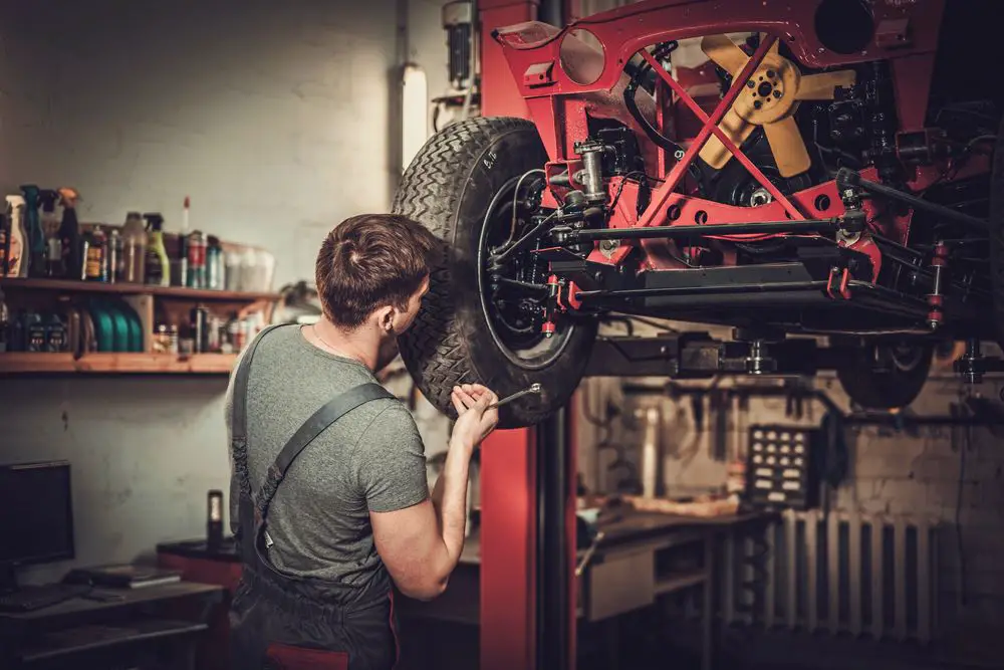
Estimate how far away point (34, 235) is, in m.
4.145
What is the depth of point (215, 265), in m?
4.871
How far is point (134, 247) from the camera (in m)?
4.461
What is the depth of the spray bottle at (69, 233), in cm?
428.5
